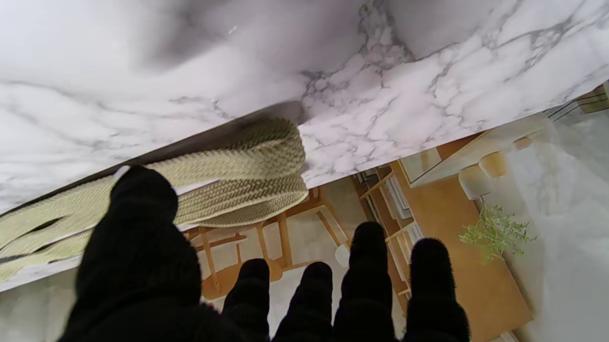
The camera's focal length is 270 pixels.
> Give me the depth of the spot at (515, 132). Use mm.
693 mm
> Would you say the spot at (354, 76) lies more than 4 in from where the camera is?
Yep
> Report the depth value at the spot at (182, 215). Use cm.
28.7 cm
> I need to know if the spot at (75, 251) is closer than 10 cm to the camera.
Nope
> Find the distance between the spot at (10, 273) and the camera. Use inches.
13.7 in
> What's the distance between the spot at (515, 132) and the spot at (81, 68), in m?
0.850 m
